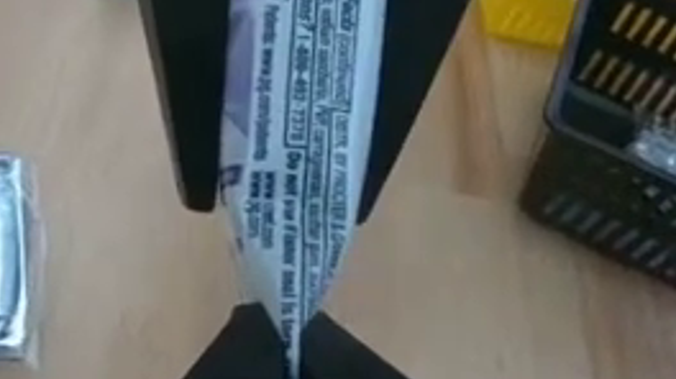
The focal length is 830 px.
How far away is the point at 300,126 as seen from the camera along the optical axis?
0.336 ft

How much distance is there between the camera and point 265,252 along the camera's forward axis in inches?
3.94

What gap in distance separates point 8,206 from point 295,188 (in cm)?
18.0

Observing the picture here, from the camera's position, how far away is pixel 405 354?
271mm

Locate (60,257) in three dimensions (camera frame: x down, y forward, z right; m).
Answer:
(0.021, 0.253, -0.088)

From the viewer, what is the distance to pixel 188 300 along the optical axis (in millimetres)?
259

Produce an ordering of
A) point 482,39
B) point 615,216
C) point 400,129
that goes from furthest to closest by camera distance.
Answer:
point 482,39 → point 615,216 → point 400,129

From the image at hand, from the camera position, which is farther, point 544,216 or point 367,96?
point 544,216

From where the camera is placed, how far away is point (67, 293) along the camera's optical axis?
0.246 metres

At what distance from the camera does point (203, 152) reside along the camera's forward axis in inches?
4.49

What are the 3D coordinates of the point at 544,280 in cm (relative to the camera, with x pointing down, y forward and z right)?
(3.2, 31.0, 7.2)

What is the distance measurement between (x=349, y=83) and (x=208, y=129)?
22 mm

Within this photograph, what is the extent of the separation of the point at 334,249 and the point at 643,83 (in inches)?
12.04

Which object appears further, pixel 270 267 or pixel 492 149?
pixel 492 149

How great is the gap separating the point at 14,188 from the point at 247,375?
0.660 ft

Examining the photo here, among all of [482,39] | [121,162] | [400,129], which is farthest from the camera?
[482,39]

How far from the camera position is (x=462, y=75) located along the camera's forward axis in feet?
1.215

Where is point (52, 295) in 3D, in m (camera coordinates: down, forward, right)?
(0.033, 0.244, -0.087)

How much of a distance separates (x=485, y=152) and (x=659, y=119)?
84 millimetres

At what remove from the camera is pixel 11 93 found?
289mm

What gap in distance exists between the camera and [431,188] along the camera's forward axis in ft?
1.058

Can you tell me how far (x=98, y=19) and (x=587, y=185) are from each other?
19.5 cm

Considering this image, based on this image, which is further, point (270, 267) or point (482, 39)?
point (482, 39)
